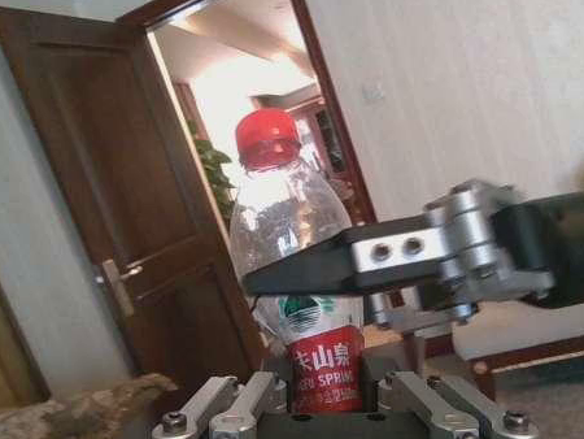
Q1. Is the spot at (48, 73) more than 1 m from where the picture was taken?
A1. Yep

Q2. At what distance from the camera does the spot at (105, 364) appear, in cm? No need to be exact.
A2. 212 cm, roughly.

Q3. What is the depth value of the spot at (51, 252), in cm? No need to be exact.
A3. Close to 209 cm.

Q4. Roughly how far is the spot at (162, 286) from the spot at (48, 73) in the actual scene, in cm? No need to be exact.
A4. Estimated: 97 cm.

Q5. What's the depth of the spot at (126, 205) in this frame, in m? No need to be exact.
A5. 2.21 m from the camera.

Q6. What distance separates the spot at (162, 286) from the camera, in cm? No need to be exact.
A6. It's about 226 cm away.

